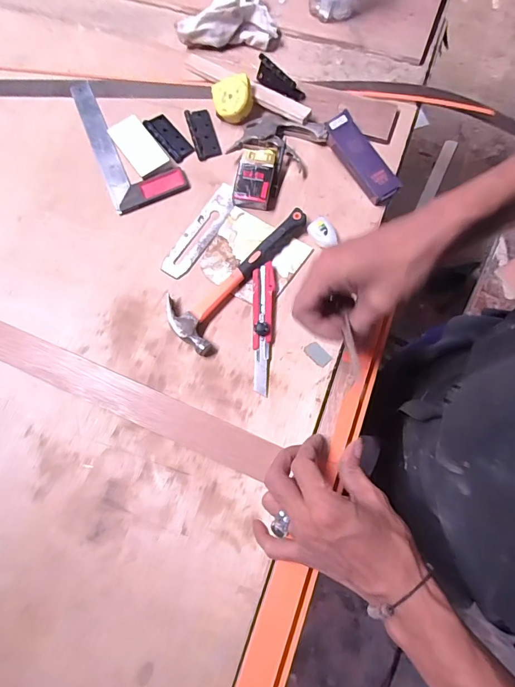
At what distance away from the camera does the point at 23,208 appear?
26.45 inches

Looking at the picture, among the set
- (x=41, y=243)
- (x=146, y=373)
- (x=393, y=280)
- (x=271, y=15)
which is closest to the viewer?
(x=393, y=280)

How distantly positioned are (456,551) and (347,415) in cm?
15.8

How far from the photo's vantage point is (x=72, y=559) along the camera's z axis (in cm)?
51.1

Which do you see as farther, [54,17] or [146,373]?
[54,17]

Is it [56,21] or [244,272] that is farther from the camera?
[56,21]

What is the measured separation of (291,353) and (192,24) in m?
0.631

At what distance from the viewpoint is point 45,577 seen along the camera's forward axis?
505mm

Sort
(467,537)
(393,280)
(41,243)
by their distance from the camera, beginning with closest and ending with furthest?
(393,280), (467,537), (41,243)

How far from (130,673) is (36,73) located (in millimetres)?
986

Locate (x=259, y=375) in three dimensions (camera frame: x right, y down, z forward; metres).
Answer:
(0.003, 0.046, 0.566)

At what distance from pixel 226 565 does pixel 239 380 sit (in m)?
0.240

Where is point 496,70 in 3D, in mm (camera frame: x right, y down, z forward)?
(1098, -1254, 1820)

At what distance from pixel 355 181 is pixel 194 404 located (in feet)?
1.453

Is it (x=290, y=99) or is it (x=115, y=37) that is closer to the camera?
(x=290, y=99)

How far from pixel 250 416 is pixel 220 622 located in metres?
0.253

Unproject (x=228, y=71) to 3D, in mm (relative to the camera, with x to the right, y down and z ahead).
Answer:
(-53, -493, 717)

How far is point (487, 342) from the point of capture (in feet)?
1.256

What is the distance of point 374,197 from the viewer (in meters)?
0.629

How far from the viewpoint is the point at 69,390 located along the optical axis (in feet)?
1.870

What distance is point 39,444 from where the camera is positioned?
1.828 ft

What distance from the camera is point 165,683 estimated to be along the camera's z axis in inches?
18.36

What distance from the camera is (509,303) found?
1.031 meters
